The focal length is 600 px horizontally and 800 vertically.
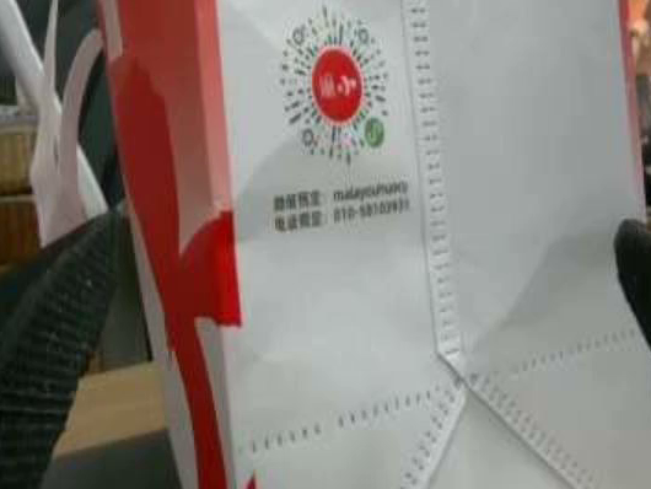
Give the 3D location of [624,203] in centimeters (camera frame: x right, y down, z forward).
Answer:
(14.2, -1.5, 28.6)

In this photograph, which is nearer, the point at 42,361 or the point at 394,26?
the point at 42,361

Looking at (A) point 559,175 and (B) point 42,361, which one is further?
(A) point 559,175

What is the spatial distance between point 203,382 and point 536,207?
15.8 centimetres

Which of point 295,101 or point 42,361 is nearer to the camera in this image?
point 42,361

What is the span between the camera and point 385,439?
249 mm

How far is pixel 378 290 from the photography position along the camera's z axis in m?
0.247

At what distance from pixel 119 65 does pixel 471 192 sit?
177 millimetres

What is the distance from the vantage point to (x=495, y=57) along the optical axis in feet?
0.853

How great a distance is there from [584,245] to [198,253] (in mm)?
177

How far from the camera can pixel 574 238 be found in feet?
0.919

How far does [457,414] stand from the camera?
26.3cm

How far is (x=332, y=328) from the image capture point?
0.239 m

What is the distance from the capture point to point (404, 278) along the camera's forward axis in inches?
9.88

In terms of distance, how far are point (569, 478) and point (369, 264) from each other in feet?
0.426

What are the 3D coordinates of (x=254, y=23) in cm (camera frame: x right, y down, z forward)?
(-2.6, -6.1, 21.9)

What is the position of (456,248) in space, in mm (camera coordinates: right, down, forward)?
(56, 1, 260)

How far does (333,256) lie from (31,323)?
0.158m

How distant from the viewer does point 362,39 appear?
23.8 centimetres

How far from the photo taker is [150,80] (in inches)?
10.24

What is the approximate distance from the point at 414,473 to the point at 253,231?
10.4cm
